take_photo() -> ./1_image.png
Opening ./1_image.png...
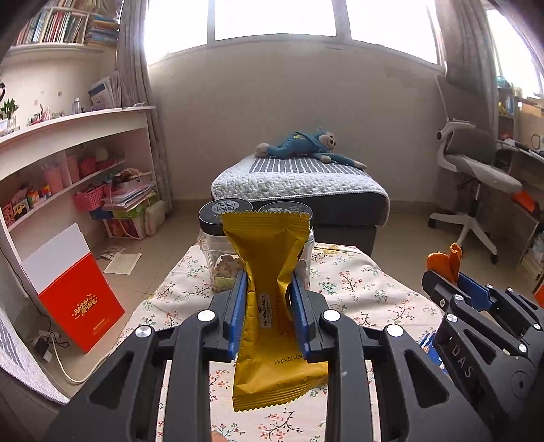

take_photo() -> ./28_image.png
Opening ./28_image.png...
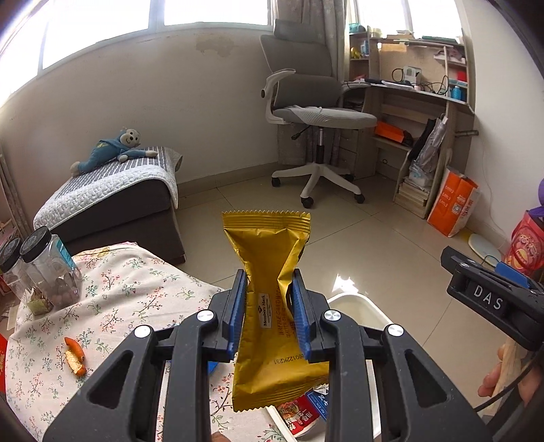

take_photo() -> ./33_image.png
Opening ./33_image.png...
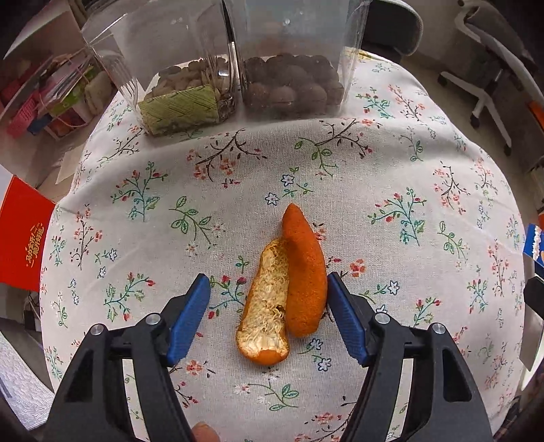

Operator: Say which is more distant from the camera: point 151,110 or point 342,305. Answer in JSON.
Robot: {"estimate": "point 151,110"}
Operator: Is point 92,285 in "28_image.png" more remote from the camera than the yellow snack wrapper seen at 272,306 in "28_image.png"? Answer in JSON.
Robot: {"estimate": true}
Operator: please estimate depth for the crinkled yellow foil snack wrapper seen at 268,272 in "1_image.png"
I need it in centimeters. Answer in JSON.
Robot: {"estimate_cm": 11.9}
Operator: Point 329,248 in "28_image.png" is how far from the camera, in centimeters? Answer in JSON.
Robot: {"estimate_cm": 81.6}
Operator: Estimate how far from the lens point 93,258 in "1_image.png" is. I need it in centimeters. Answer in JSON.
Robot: {"estimate_cm": 48.1}
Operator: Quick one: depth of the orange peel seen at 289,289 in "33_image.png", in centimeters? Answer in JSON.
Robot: {"estimate_cm": 10.4}
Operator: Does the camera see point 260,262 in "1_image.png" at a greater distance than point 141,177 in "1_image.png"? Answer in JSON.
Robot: {"estimate": false}
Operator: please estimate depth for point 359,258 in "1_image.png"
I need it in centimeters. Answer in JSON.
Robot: {"estimate_cm": 44.5}
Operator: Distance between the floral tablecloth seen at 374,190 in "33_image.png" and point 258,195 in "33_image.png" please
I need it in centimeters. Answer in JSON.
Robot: {"estimate_cm": 8.2}
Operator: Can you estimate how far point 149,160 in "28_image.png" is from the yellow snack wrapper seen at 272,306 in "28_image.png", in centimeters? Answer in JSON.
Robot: {"estimate_cm": 70.5}
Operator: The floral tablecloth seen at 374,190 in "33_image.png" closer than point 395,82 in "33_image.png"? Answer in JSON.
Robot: {"estimate": true}
